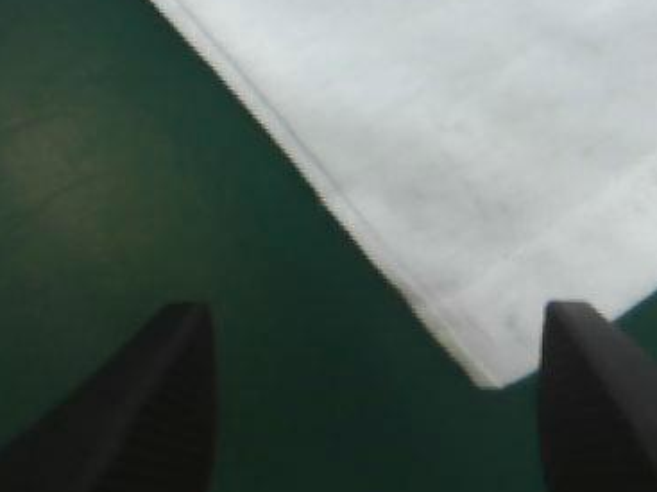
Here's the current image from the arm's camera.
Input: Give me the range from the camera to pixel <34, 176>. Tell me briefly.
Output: Estimated at 160 mm.
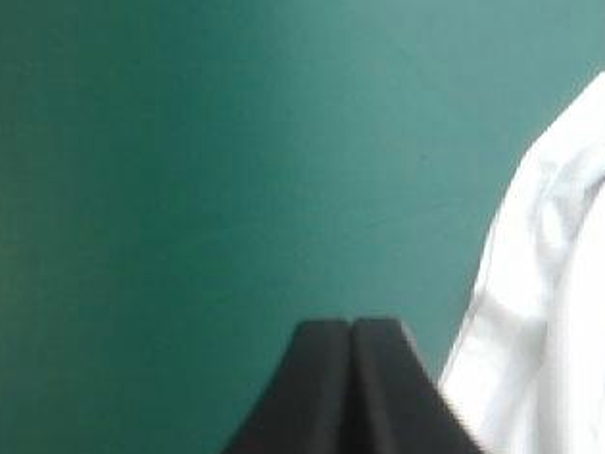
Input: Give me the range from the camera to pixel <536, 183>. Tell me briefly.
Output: Estimated at 452 mm.
